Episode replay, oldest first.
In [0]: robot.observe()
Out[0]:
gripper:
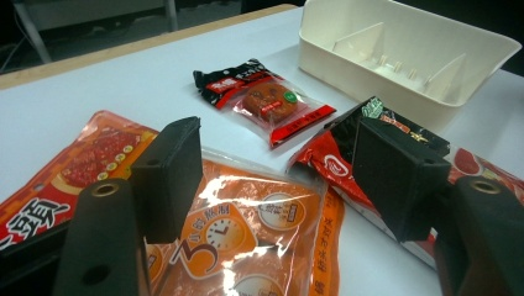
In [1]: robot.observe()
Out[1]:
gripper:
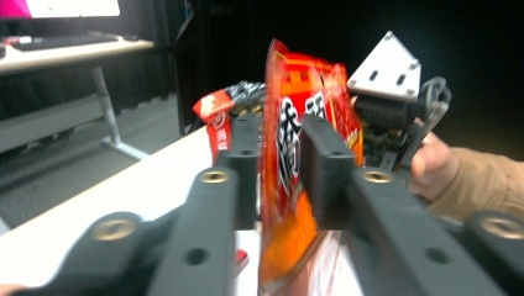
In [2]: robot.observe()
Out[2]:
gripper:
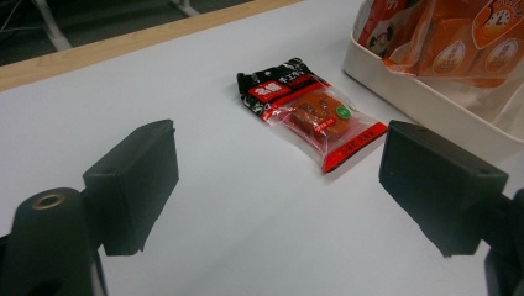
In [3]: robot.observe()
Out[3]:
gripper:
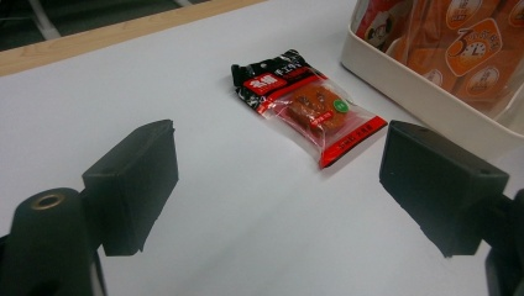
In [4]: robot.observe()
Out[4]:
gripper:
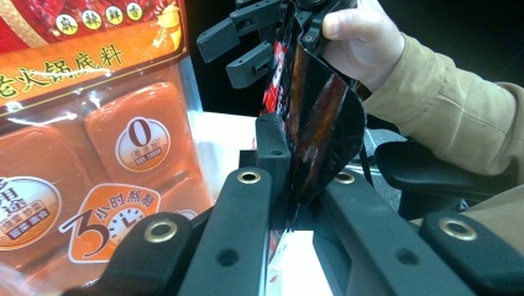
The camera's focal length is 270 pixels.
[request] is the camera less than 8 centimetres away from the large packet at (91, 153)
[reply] nope
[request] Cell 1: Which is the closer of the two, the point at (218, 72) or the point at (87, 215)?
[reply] the point at (87, 215)
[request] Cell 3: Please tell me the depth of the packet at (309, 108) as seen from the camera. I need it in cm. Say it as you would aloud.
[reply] twenty-seven centimetres
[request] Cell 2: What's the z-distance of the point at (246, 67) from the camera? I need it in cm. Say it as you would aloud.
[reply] thirty-five centimetres
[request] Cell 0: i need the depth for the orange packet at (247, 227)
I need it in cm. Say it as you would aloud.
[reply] nineteen centimetres
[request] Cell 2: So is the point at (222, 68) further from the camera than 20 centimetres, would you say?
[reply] yep
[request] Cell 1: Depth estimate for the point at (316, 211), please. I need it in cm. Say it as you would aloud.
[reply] nine centimetres
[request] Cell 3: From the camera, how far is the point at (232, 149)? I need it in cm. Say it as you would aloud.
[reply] twenty-five centimetres
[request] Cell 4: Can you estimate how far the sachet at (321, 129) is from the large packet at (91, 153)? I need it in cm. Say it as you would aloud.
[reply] thirteen centimetres
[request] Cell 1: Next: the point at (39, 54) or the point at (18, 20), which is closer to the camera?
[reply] the point at (39, 54)
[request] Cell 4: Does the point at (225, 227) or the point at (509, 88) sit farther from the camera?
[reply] the point at (509, 88)
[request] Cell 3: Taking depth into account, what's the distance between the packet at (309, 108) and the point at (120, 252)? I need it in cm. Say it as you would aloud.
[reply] twenty-three centimetres
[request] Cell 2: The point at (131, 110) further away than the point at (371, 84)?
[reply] nope
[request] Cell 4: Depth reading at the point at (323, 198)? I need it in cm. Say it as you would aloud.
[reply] eight centimetres
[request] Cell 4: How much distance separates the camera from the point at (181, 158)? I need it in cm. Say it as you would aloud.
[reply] twenty centimetres
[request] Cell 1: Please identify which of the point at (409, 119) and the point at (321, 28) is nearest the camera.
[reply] the point at (409, 119)
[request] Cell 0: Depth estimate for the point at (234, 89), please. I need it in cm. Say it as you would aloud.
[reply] thirty-three centimetres
